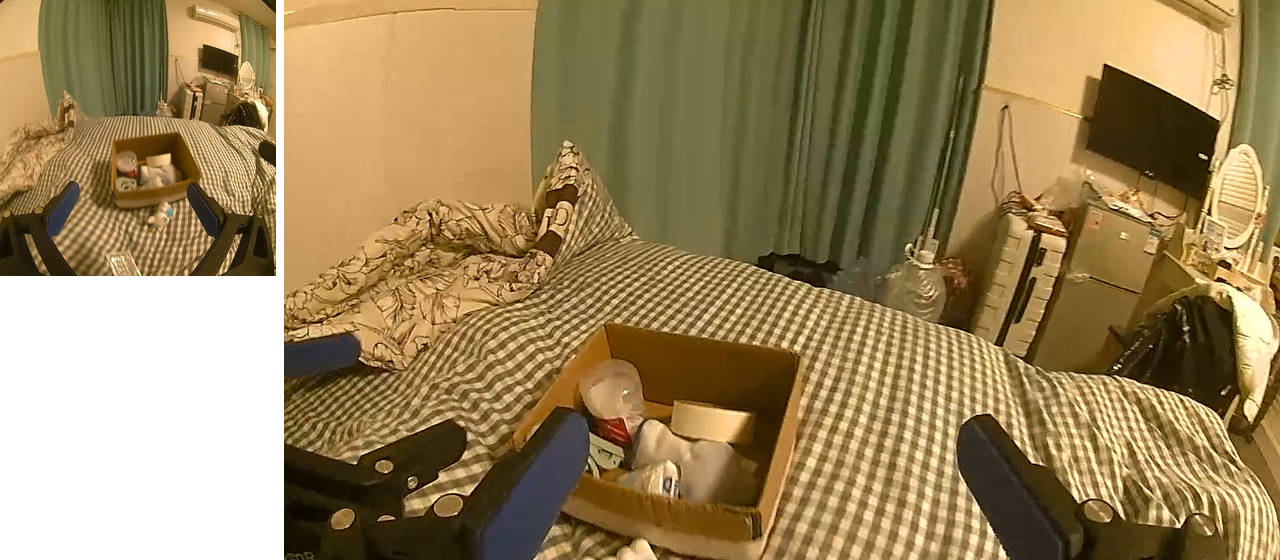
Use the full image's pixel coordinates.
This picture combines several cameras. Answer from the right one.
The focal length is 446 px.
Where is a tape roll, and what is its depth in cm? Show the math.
Location: (712, 421)
Endpoints: (670, 417), (749, 430)
Apparent size = sqrt((749 - 670)^2 + (430 - 417)^2) = 80 px
Actual size ≈ 7.8 cm
Depth = focal length * actual size / apparent size = 446 * 7.8 / 80 = 43.5 cm
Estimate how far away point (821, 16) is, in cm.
198.0
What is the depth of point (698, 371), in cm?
46.7
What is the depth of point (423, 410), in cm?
34.9
